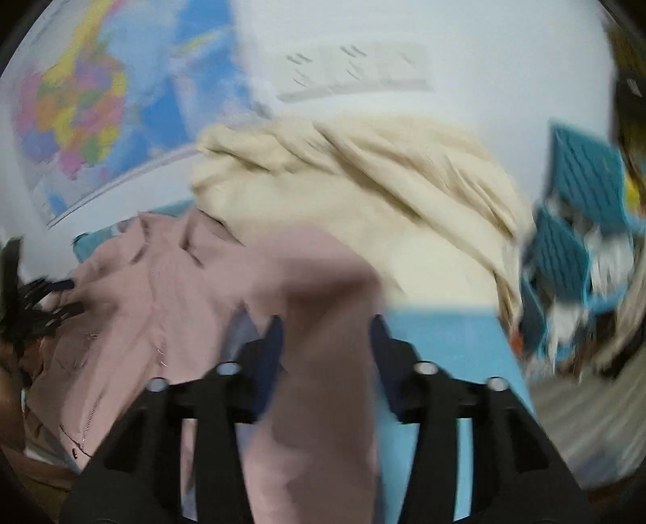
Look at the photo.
* **point [251, 192] camera depth:** 32.9 centimetres.
* **depth of point [231, 121]:** 37.5 centimetres.
* **spatial distance point [307, 146] to point [231, 121]:** 20.6 centimetres.
* **nearer of point [403, 179] and point [511, 116]:** Point [403, 179].
* **measured depth of point [307, 146]:** 27.9 centimetres.
* **depth to point [179, 143]:** 39.4 centimetres.
* **point [302, 201] camera depth:** 30.0 centimetres.
